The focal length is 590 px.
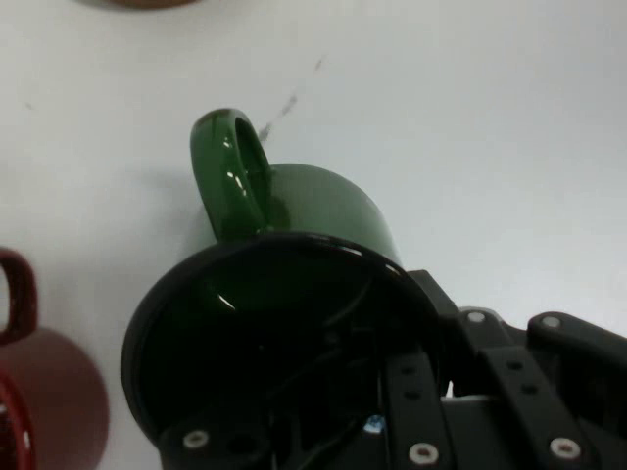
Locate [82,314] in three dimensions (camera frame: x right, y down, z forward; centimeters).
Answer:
(-11.0, 3.9, 28.6)

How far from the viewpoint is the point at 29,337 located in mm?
282

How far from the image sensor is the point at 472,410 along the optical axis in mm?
114

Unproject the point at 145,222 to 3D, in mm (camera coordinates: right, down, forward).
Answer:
(-82, -6, 290)

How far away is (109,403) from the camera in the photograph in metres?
0.280

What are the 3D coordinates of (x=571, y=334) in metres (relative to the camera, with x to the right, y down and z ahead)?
(0.061, 0.024, 0.141)

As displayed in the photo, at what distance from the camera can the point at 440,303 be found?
162 millimetres

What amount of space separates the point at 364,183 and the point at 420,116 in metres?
0.045

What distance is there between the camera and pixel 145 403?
161 millimetres

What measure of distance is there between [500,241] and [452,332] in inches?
5.93

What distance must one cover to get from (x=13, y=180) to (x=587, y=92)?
0.950ft

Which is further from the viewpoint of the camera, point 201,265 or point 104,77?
point 104,77

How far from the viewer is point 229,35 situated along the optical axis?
30.3 centimetres

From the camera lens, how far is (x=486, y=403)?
0.116 meters

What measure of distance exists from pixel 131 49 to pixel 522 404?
0.266m

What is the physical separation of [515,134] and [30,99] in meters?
0.245

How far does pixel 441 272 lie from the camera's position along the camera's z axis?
0.942ft

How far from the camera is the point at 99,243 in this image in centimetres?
29.1

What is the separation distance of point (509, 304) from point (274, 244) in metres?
0.179
